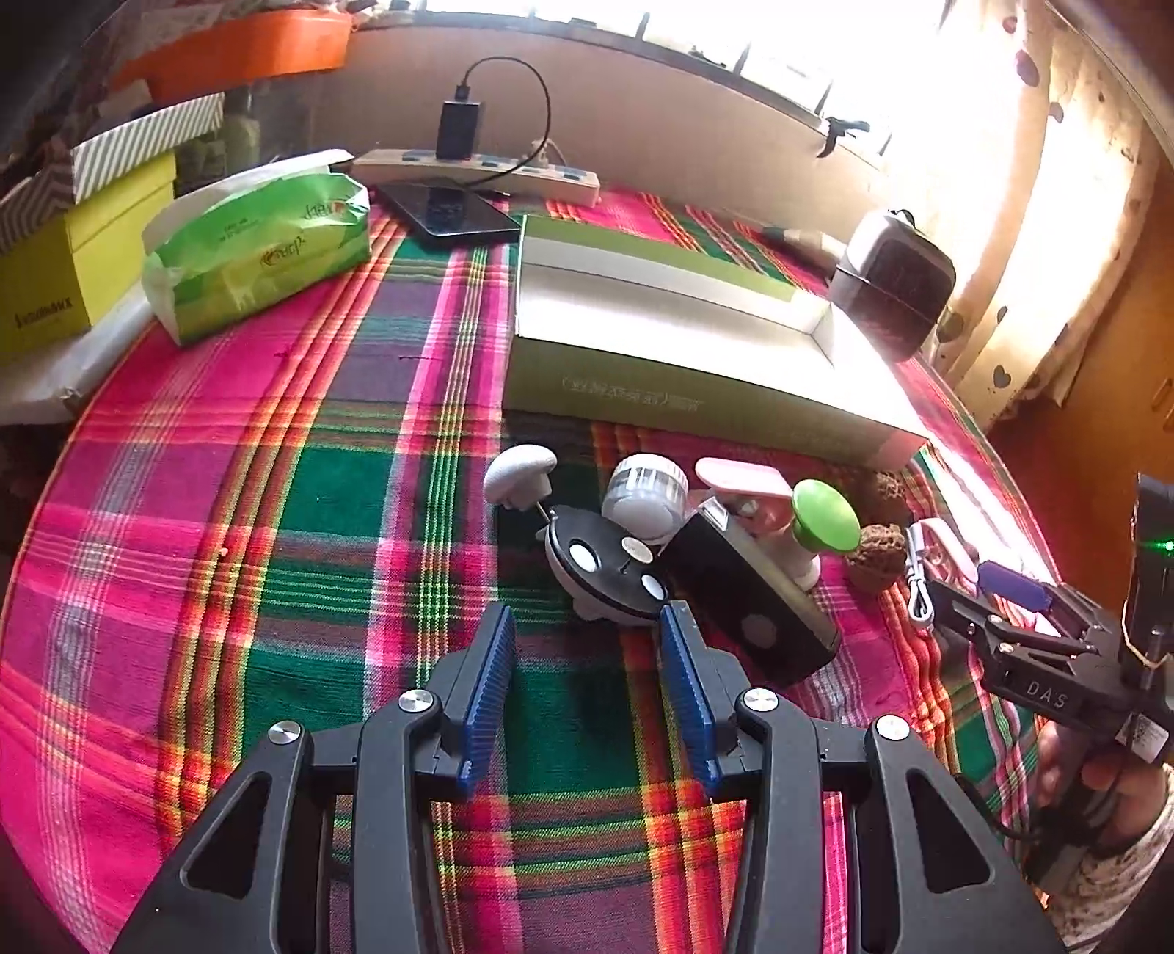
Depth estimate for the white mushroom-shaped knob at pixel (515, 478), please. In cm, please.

From where the picture was taken, the white mushroom-shaped knob at pixel (515, 478) is about 13.6 centimeters away.

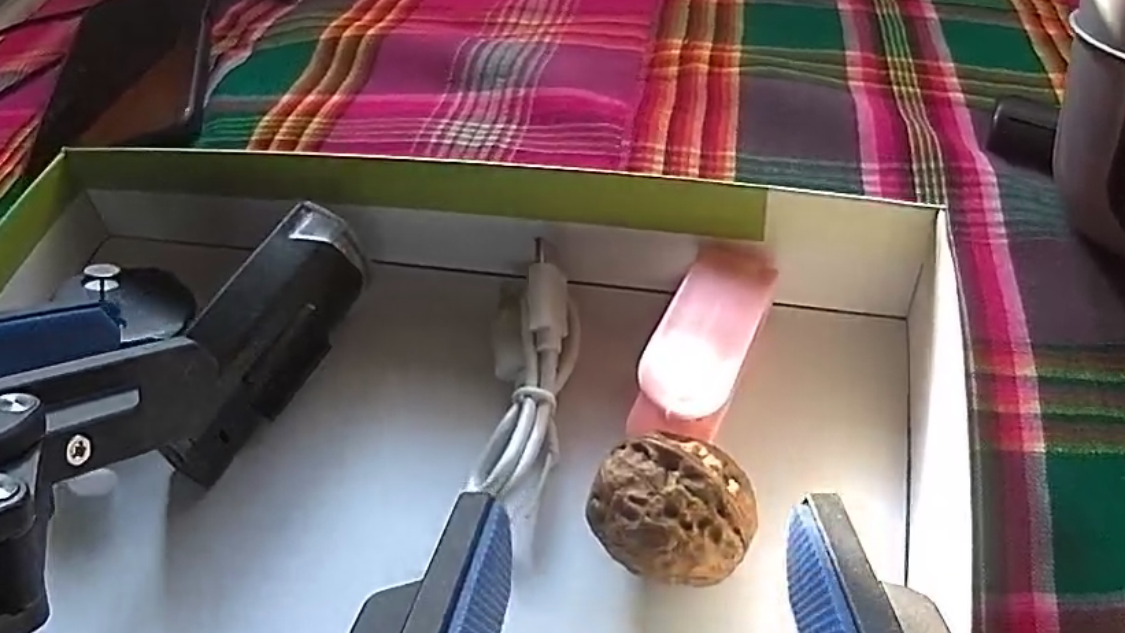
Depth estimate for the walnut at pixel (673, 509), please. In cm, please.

From where the picture was taken, the walnut at pixel (673, 509) is about 13.9 centimeters away.

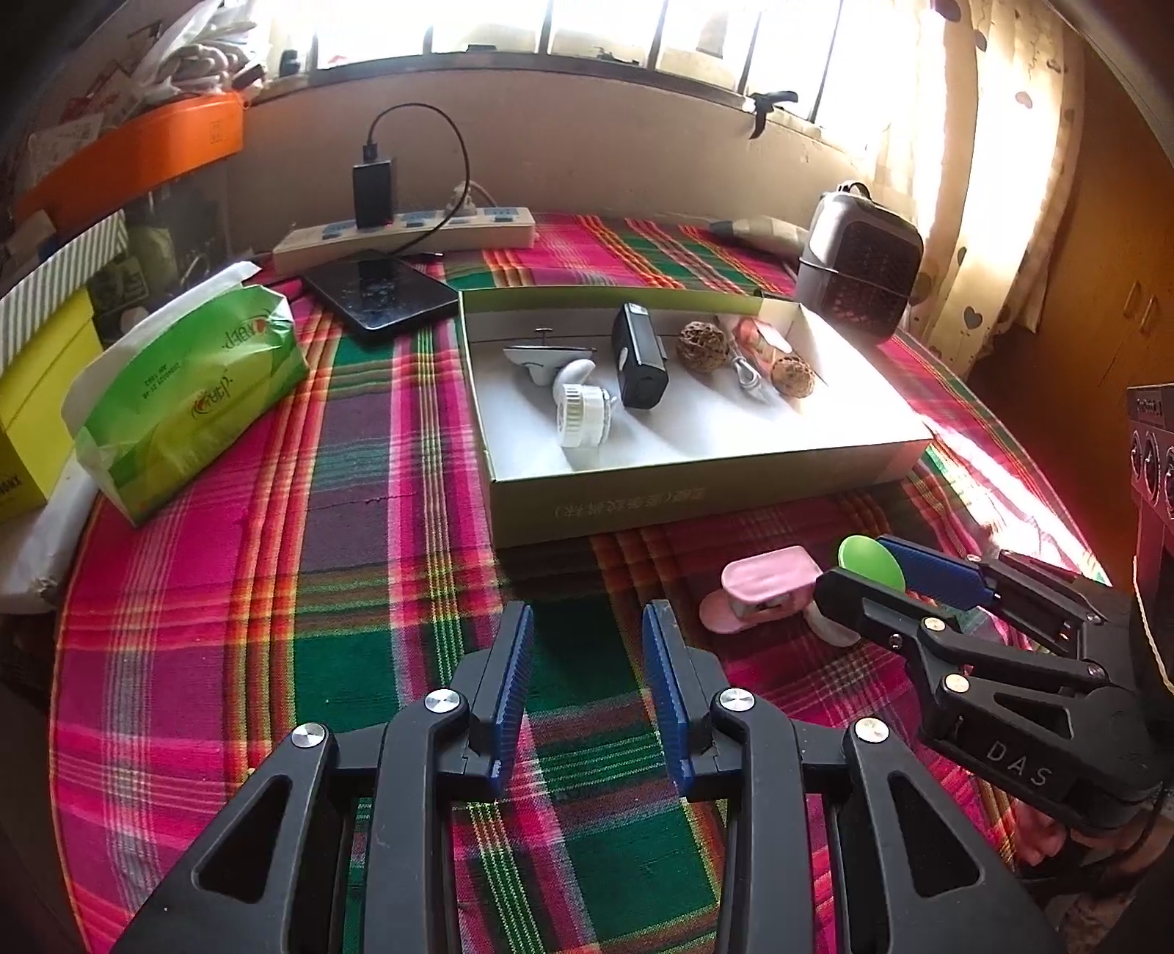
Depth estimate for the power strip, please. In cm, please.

From where the picture was taken, the power strip is about 30.8 centimeters away.

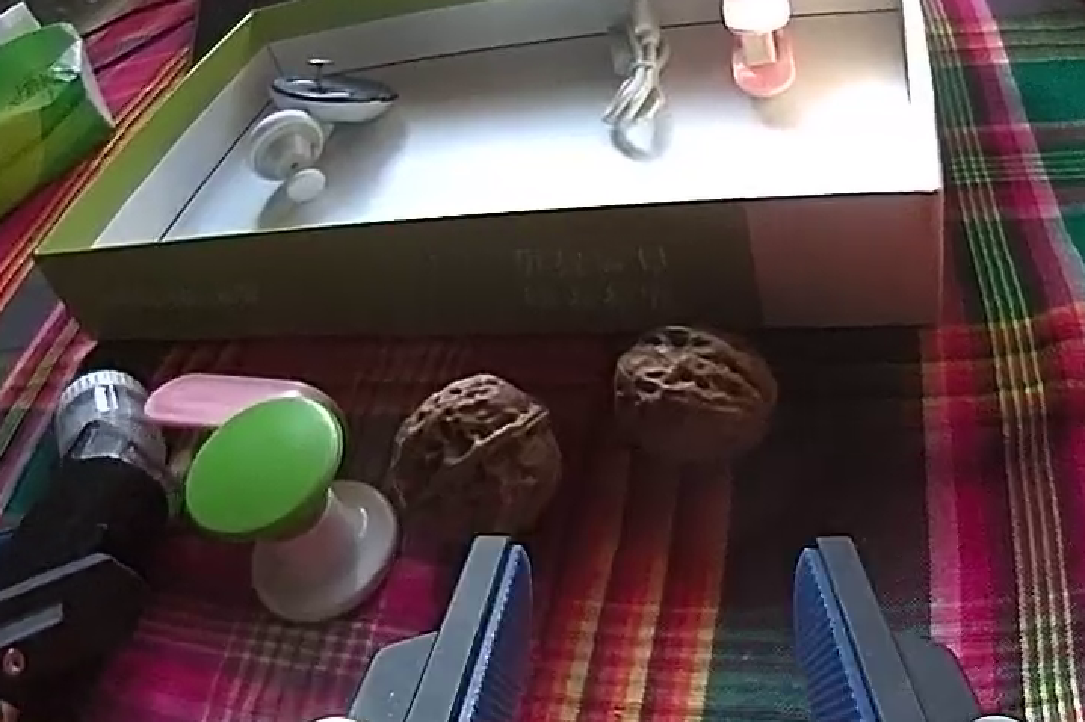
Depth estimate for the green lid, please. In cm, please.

From where the picture was taken, the green lid is about 15.7 centimeters away.

